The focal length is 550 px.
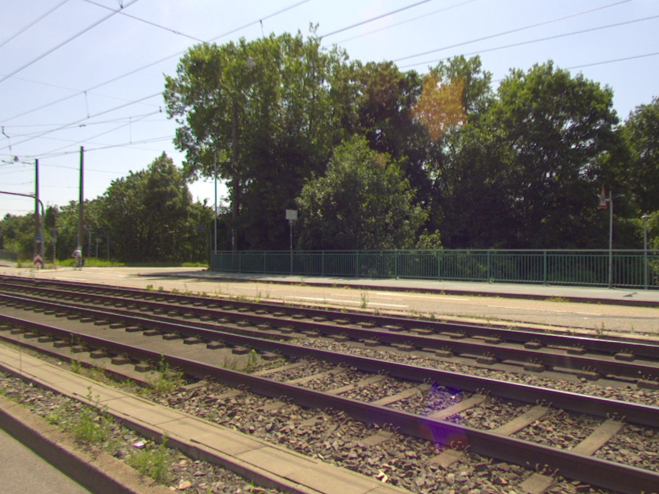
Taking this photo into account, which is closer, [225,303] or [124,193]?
[225,303]

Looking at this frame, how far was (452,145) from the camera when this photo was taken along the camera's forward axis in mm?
50760

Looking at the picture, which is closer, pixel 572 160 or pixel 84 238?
pixel 572 160

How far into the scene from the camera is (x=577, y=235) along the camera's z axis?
36235 millimetres

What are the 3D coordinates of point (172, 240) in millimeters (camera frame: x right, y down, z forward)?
(-20126, -853, 72553)

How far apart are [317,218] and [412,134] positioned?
1737 centimetres

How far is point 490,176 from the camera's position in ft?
140

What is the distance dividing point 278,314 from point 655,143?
143 ft

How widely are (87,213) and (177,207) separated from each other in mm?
10959

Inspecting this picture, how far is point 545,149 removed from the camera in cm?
3474

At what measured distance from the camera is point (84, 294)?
16.6 m

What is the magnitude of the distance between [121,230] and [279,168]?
36870mm

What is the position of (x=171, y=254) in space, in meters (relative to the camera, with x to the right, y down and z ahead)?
(-18.79, 0.84, 67.44)

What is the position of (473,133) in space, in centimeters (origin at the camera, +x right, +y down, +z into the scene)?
(1024, -783, 3806)

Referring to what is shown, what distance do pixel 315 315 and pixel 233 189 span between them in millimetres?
34254

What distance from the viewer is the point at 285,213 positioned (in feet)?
115

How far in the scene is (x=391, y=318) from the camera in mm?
10442

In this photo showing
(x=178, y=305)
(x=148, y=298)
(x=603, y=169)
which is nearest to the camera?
(x=178, y=305)

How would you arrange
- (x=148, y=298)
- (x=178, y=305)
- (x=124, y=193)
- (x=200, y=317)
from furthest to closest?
(x=124, y=193)
(x=148, y=298)
(x=178, y=305)
(x=200, y=317)

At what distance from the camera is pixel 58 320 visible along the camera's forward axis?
37.5 ft

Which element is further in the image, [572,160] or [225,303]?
[572,160]

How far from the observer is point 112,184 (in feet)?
215

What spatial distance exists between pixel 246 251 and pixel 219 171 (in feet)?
23.5
